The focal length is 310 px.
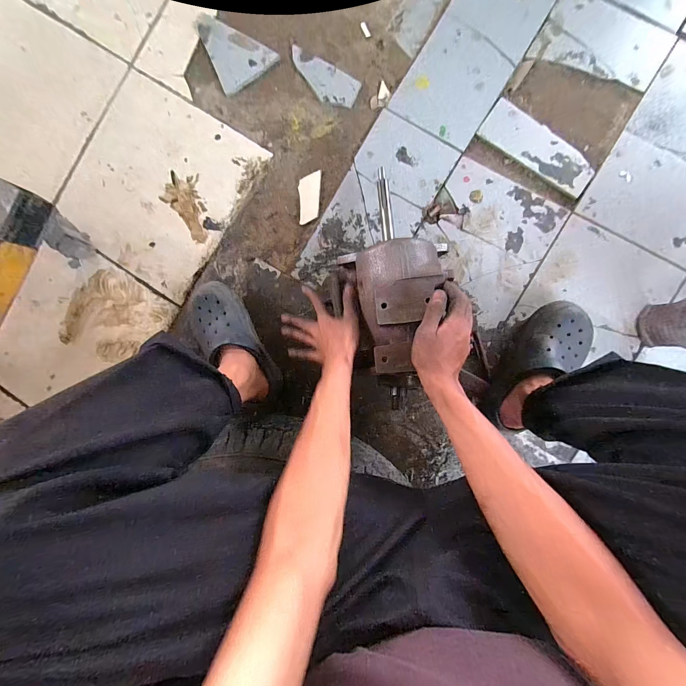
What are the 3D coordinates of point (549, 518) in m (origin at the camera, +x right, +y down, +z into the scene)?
(0.187, 0.159, 0.282)

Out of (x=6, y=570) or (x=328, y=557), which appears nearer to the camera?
(x=6, y=570)

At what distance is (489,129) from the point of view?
0.644 meters

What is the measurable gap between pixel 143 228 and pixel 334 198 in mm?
445

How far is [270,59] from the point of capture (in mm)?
682

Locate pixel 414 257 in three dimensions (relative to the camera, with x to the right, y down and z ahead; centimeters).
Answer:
(10.3, -12.2, 44.6)

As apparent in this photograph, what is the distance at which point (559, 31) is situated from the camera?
63.3 centimetres

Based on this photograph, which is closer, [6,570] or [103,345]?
[6,570]

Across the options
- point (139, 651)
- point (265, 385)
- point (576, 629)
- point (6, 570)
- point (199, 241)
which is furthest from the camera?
point (199, 241)

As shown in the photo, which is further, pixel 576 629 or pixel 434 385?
pixel 434 385

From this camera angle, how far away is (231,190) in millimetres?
697

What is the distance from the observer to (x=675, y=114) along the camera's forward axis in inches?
24.22

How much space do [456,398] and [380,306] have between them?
16.2 cm

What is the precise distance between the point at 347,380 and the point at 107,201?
732 mm

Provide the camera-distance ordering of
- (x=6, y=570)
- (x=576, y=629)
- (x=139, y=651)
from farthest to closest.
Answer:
(x=139, y=651), (x=576, y=629), (x=6, y=570)

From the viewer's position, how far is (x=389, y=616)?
0.284 m

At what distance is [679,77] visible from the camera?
0.617m

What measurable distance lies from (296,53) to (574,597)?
3.234 feet

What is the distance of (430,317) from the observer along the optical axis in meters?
0.404

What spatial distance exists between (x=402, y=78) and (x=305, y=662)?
926 mm

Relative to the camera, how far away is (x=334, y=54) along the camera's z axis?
2.231 feet

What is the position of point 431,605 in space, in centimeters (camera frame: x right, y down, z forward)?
(8.1, 24.0, 28.5)

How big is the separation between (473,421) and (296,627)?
257 millimetres
